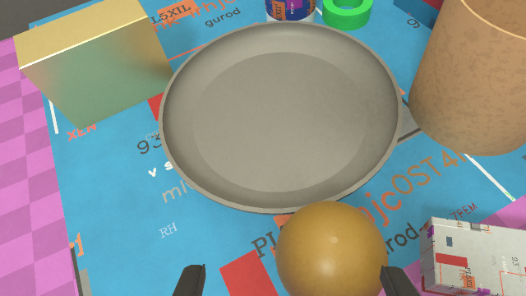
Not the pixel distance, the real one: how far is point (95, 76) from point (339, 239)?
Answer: about 9 inches
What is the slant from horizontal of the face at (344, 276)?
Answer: about 35°
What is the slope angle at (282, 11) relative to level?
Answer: about 90°
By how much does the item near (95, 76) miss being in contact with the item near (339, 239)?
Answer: about 7 inches
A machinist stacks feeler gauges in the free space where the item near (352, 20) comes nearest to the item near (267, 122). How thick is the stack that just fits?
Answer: about 1 inch
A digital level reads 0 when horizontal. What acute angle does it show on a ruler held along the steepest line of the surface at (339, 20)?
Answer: about 90°
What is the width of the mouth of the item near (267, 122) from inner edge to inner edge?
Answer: about 8 inches
